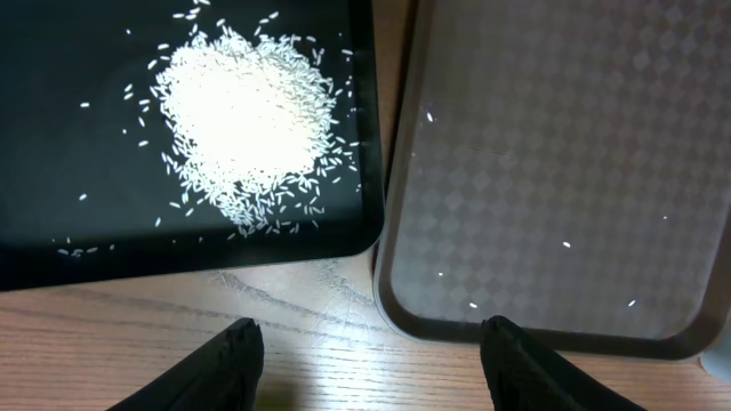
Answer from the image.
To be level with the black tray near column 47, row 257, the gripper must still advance 134 mm.
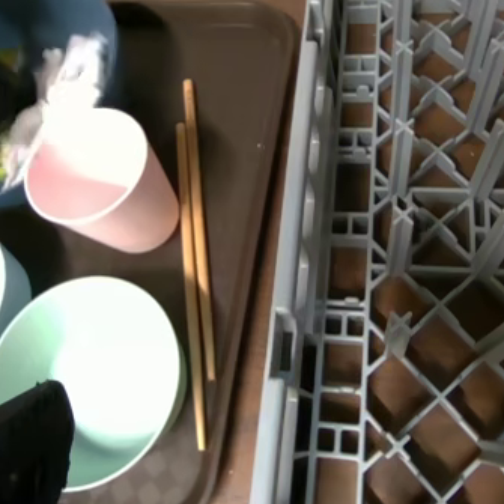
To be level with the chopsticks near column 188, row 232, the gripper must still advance 246 mm.
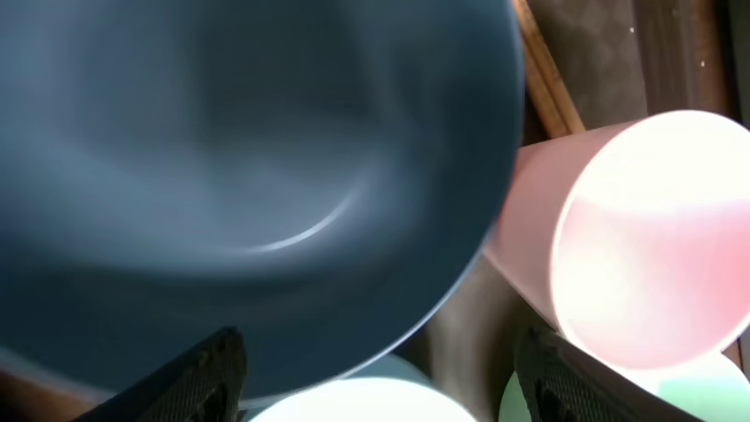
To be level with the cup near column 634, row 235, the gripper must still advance 53 mm.
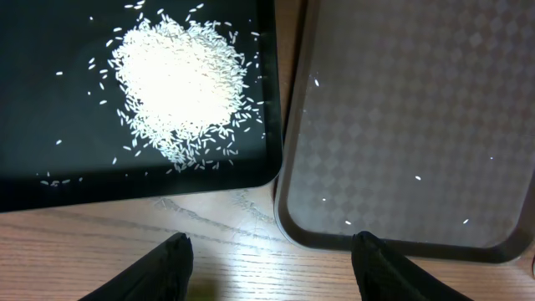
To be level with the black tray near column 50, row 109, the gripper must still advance 155 mm.
